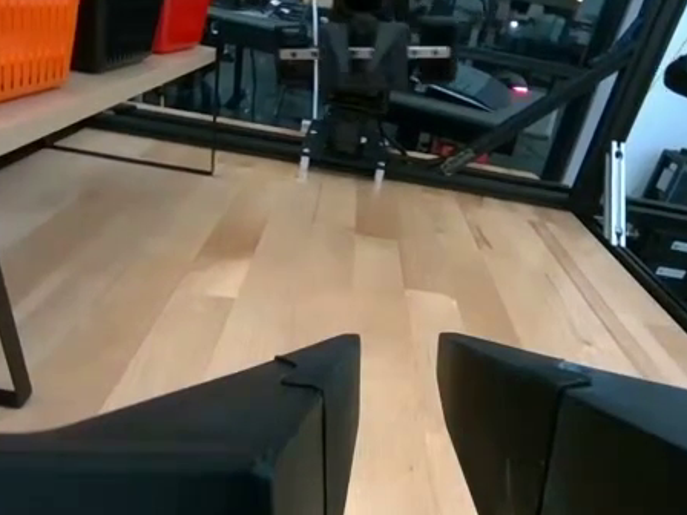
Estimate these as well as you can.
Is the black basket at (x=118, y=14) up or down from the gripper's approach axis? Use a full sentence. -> In the gripper's frame, pointing straight at the black basket at (x=118, y=14) requires the gripper to move up.
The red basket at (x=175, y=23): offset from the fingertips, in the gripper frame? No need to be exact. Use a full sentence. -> The hand-frame displacement from the fingertips to the red basket at (x=175, y=23) is 172 millimetres to the left, 116 millimetres up and 399 millimetres forward.
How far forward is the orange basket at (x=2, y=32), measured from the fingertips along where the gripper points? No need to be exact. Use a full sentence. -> The forward offset of the orange basket at (x=2, y=32) from the gripper's fingertips along the gripper's axis is 181 millimetres.
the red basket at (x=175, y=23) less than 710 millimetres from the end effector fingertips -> Yes.
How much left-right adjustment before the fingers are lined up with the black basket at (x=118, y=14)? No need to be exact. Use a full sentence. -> Relative to the jaws, the side-to-side position of the black basket at (x=118, y=14) is 177 millimetres to the left.
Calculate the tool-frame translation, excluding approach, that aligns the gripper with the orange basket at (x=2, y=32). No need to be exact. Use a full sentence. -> Aligning the claw with the orange basket at (x=2, y=32) in the tool frame takes 190 millimetres to the left and 85 millimetres up.
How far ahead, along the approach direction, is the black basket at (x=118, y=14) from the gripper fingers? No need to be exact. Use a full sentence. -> Only counting the approach direction, the black basket at (x=118, y=14) is forward of the fingertip plane by 292 millimetres.
